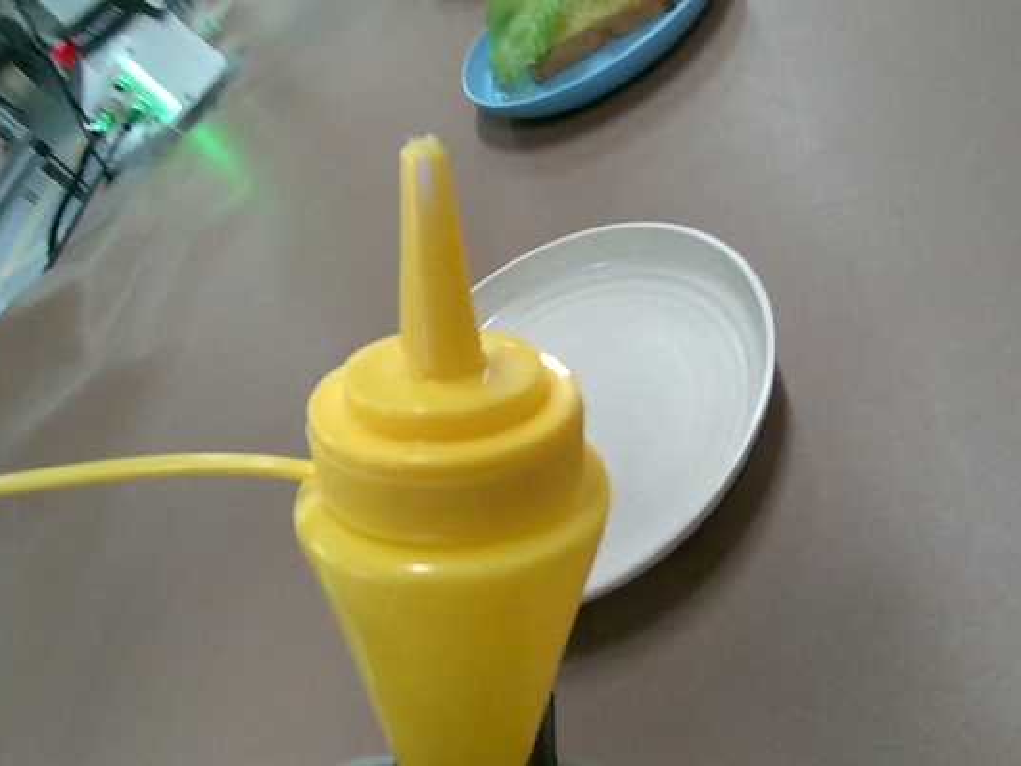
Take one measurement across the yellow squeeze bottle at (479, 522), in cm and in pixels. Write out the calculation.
Actual size ≈ 3.7 cm
Opposite edges: (319, 575), (607, 481)
Size in pixels = √((607 - 319)² + (575 - 481)²) = 303 px
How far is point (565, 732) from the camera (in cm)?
25.4
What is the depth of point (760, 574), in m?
0.25
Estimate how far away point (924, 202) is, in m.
0.30
